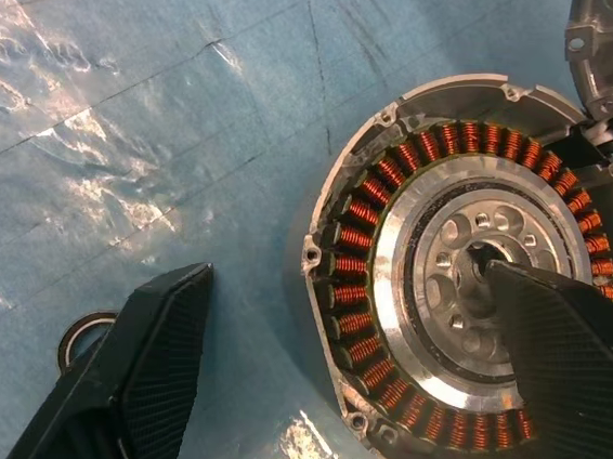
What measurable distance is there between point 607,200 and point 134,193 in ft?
0.409

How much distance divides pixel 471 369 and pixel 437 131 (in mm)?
57

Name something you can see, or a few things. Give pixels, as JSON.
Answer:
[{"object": "small dark ring", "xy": [80, 338]}]

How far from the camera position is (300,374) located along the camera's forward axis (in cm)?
11.3

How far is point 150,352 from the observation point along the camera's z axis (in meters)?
0.064

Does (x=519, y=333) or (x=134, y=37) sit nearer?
(x=519, y=333)

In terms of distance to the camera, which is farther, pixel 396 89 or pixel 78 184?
pixel 396 89

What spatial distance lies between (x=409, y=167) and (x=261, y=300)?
5.0cm

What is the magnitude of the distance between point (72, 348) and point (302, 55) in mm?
98

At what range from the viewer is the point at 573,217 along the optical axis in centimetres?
11.1

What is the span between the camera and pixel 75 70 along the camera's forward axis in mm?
105

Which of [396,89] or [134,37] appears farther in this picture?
[396,89]

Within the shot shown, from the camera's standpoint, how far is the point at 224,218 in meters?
0.112

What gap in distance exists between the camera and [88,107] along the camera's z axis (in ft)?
0.345

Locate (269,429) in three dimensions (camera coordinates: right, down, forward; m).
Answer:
(-0.010, 0.051, 0.109)

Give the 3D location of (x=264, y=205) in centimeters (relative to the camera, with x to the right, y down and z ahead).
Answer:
(-1.1, -0.7, 11.6)

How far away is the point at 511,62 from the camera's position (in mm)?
151

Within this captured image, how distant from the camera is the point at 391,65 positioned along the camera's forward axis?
0.135 metres
